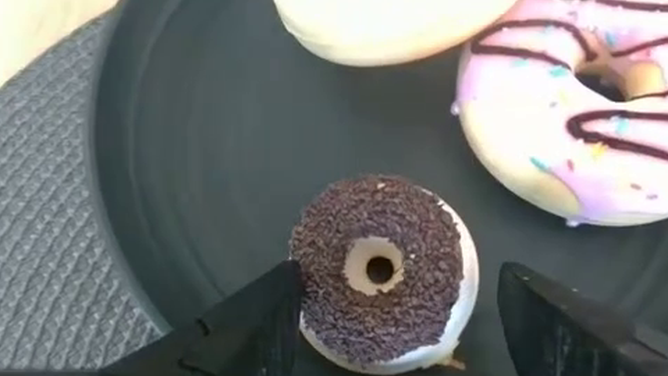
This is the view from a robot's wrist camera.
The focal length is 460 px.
Cutting the print down the middle and keeping only the right piece, would you still have most of the pink-iced donut located at (617, 88)?
Answer: yes
Which of the pink-iced donut located at (617, 88) or the small chocolate-sprinkled donut located at (384, 290) leaves more empty space between itself and the bottom of the image?
Answer: the pink-iced donut
Would it be a mistake to describe the pink-iced donut located at (617, 88) as being to the right of the small chocolate-sprinkled donut located at (384, 290) in this photo?
Answer: no
